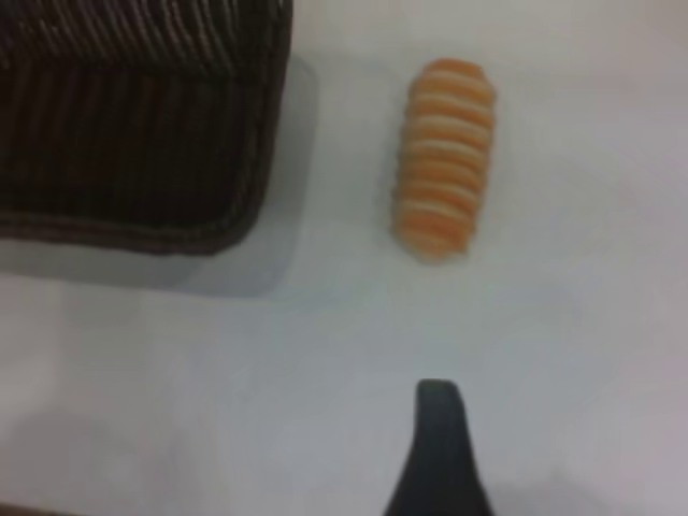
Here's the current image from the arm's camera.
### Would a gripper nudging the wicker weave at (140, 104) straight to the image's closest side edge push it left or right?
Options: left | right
left

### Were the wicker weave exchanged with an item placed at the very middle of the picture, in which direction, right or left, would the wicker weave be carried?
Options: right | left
right

